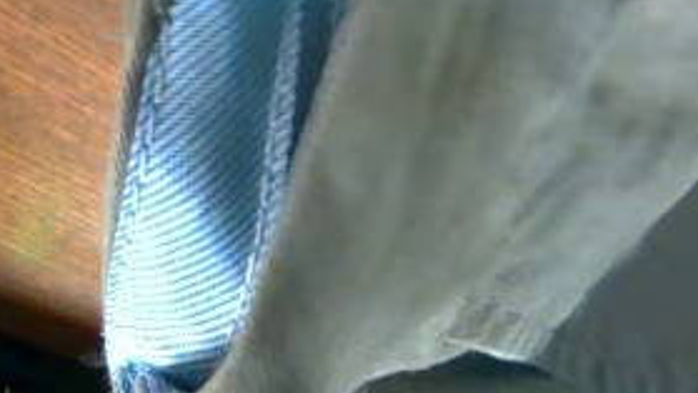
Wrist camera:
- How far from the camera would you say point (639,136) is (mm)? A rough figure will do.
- 206 millimetres
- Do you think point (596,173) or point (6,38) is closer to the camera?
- point (6,38)
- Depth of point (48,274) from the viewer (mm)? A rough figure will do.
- 219 millimetres
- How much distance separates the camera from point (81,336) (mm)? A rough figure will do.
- 237 millimetres
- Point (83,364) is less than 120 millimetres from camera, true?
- no
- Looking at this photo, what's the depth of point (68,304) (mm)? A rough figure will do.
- 228 millimetres
